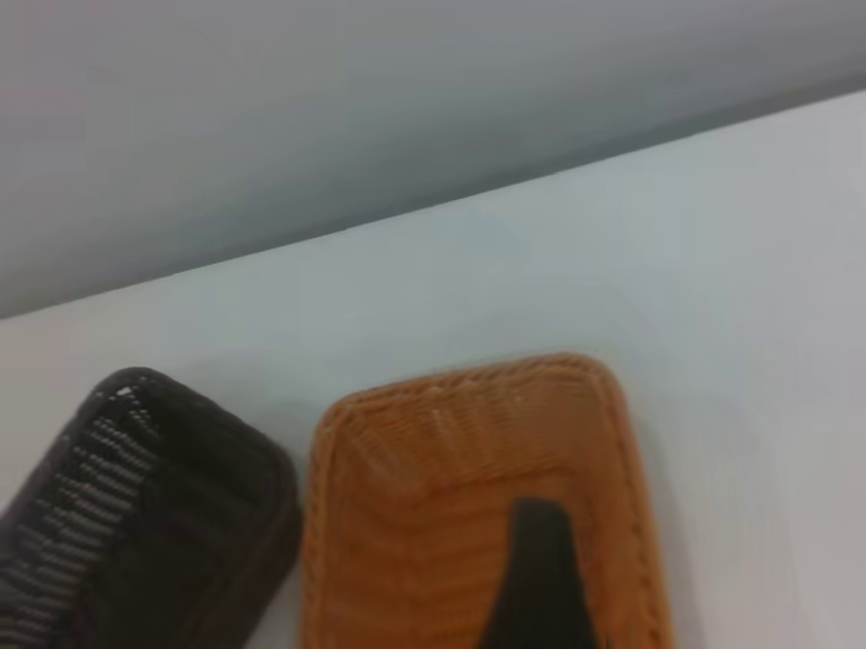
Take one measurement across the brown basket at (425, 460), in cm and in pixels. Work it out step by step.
Real size ≈ 20.1 cm
Edges: (309, 501), (647, 501)
Size in pixels = 647 - 309 = 338 px
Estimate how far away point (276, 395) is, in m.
0.668
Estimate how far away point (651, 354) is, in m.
0.574
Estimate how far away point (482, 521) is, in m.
0.547
